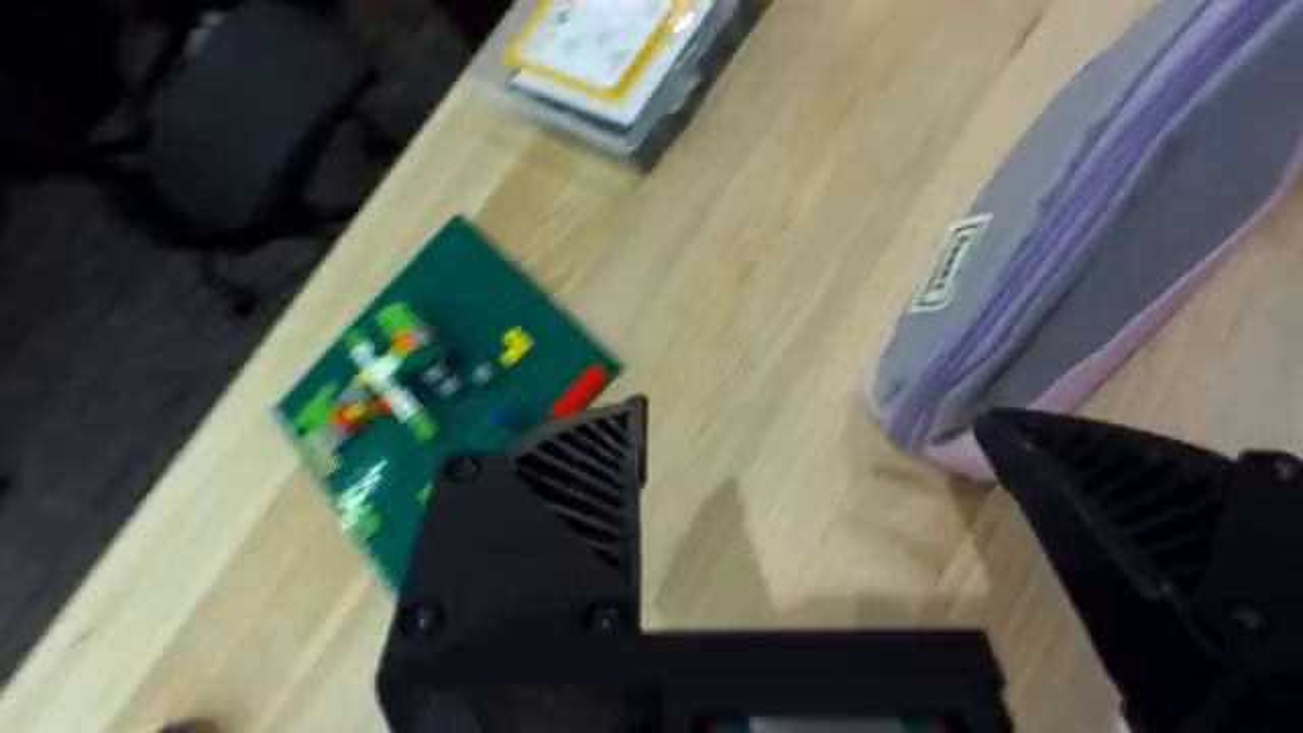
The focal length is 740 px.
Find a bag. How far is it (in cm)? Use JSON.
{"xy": [1102, 243], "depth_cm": 24.7}
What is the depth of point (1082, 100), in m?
0.260
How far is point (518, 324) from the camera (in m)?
0.407
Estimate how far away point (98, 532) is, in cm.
166.1
